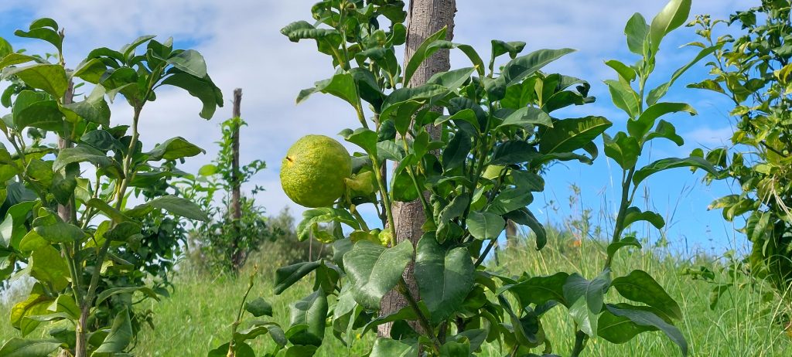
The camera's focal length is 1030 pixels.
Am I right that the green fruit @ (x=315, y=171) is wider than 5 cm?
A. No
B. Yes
B
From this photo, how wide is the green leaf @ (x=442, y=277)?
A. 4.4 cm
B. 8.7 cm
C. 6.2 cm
C
